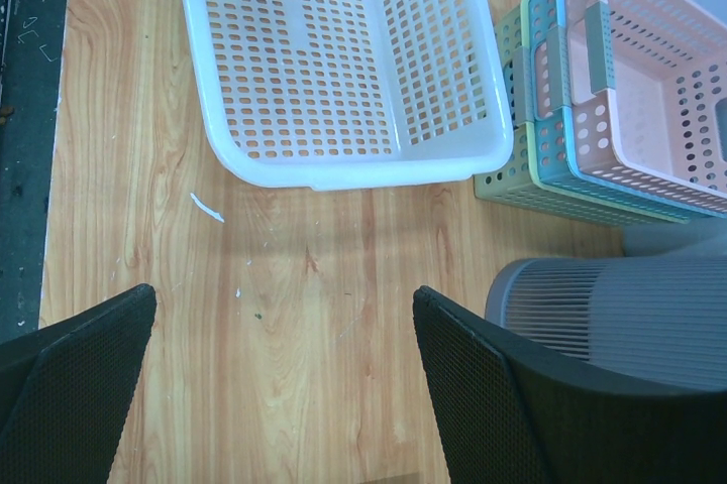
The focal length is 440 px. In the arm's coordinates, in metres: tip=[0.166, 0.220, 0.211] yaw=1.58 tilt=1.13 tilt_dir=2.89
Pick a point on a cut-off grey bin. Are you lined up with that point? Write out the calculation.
Cut-off grey bin: at (632, 313)
Where the gripper would land if it went straight down: (164, 311)
Offset right in the image ≈ 0.348 m
Offset up in the image ≈ 0.000 m
Image right, in the arm's axes = (cos(yaw), sin(yaw)) = (cos(1.58), sin(1.58)) = (-0.009, 1.000)
Image up, in the arm's axes = (-sin(yaw), cos(yaw)) = (-1.000, -0.009)
Move = offset right × image right + offset up × image up = 0.348 × (-0.009, 1.000) + 0.000 × (-1.000, -0.009) = (-0.003, 0.348) m
Goal = tip + move = (0.166, 0.220) + (-0.003, 0.348) = (0.163, 0.568) m
Distance to move = √((-0.003)² + 0.348²) = 0.348 m
Lined up (within 0.02 m)? 0.348 ≥ 0.02, so no
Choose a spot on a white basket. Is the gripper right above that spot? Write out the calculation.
White basket: at (352, 91)
Where the gripper would land if it went straight down: (164, 311)
Offset right in the image ≈ 0.164 m
Offset up in the image ≈ 0.215 m
Image right, in the arm's axes = (cos(yaw), sin(yaw)) = (cos(1.58), sin(1.58)) = (-0.009, 1.000)
Image up, in the arm's axes = (-sin(yaw), cos(yaw)) = (-1.000, -0.009)
Move = offset right × image right + offset up × image up = 0.164 × (-0.009, 1.000) + 0.215 × (-1.000, -0.009) = (-0.216, 0.162) m
Goal = tip + move = (0.166, 0.220) + (-0.216, 0.162) = (-0.050, 0.382) m
Distance to move = √((-0.216)² + 0.162²) = 0.270 m
Lined up (within 0.02 m)? 0.270 ≥ 0.02, so no
